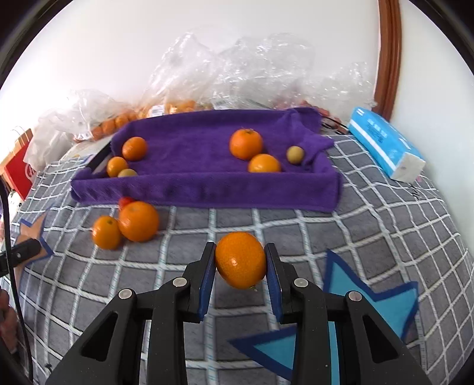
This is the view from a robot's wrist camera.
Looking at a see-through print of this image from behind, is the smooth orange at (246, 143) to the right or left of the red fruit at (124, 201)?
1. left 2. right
1
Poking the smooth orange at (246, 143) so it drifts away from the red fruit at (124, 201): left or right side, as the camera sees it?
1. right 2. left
2
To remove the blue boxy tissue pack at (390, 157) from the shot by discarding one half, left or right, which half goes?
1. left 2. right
2
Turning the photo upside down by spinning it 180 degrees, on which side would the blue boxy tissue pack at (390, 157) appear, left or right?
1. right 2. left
2
